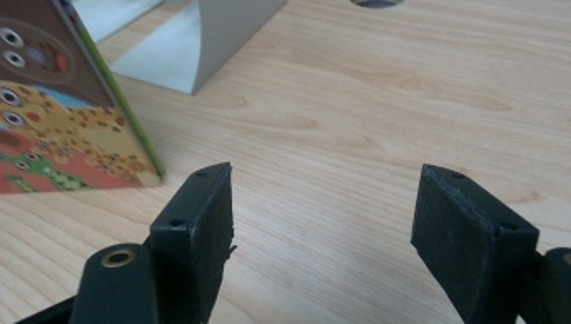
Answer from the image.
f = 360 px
Ranking the spot at pixel [237, 106] and the spot at pixel [126, 291] by depth, the farther comes out as the spot at pixel [237, 106].
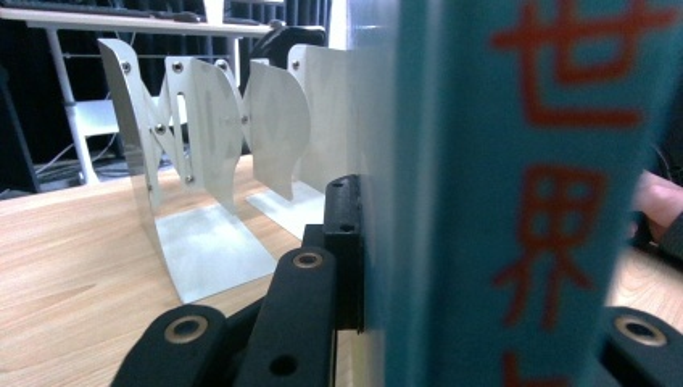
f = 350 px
Ranking the spot at pixel [197, 366] and the spot at pixel [49, 223] by depth, the farther comes out as the spot at pixel [49, 223].
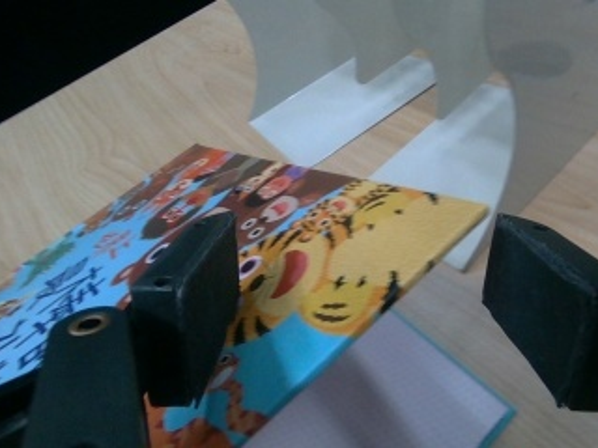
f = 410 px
Ranking the spot at pixel [298, 30] and the spot at pixel [133, 137] by depth, the farther comes out as the spot at pixel [133, 137].
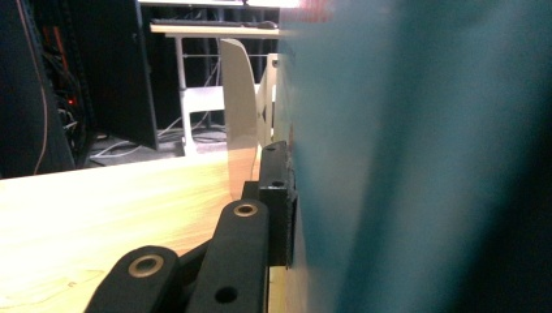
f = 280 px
Ranking the spot at pixel [46, 84] and the spot at pixel [211, 128] by depth, the farther comes out as the spot at pixel [211, 128].
